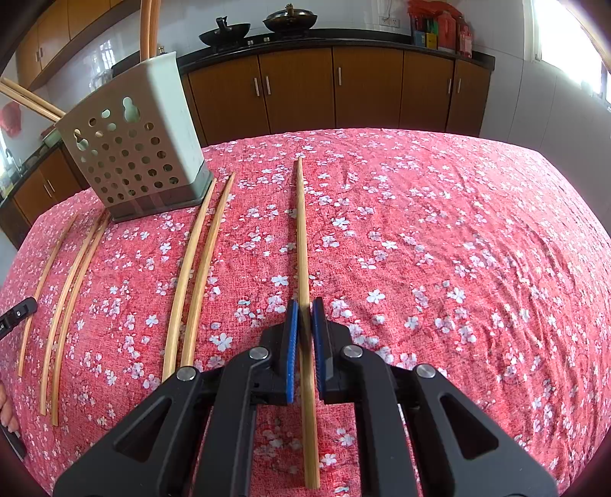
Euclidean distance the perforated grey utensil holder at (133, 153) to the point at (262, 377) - 204 mm
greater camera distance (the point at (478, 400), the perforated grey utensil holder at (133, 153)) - the perforated grey utensil holder at (133, 153)
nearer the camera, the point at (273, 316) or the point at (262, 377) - the point at (262, 377)
